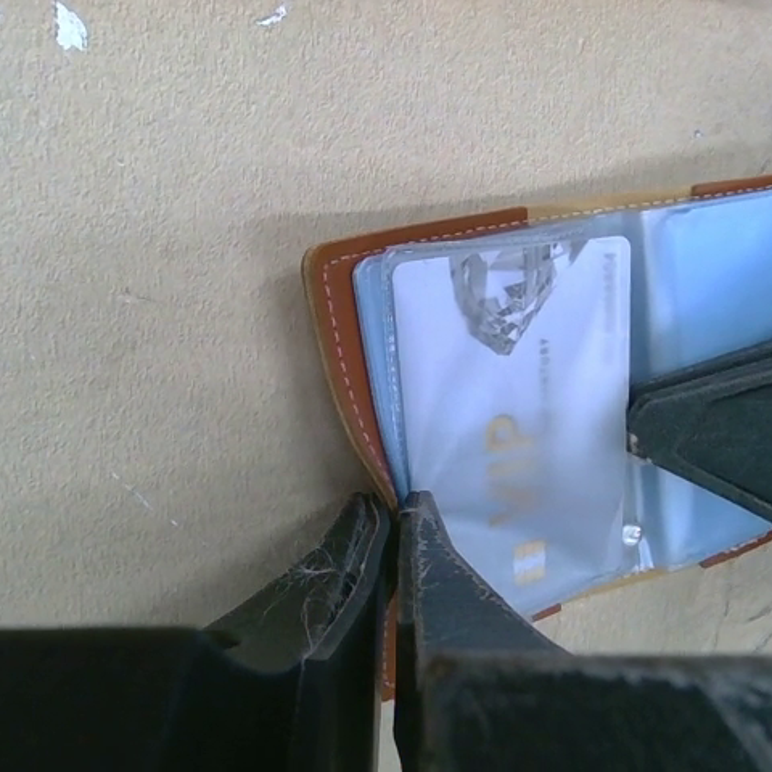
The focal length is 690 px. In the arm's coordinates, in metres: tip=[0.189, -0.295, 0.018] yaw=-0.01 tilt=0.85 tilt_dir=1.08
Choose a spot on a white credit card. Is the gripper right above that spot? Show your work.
White credit card: pixel (509, 309)
Where the gripper would land: (377, 499)
Error right in the image ≈ 0.020 m
Error up in the image ≈ 0.043 m
Image right, in the arm's axes = (cos(yaw), sin(yaw)) = (cos(-0.01), sin(-0.01)) = (1.000, -0.010)
Image up, in the arm's axes = (-sin(yaw), cos(yaw)) = (0.010, 1.000)
Move = error right × image right + error up × image up = 0.020 × (1.000, -0.010) + 0.043 × (0.010, 1.000) = (0.020, 0.043) m
Target = tip + move = (0.189, -0.295) + (0.020, 0.043) = (0.209, -0.252) m
Distance to move = √(0.020² + 0.043²) = 0.047 m
Lined up (within 0.02 m)? 0.047 ≥ 0.02, so no
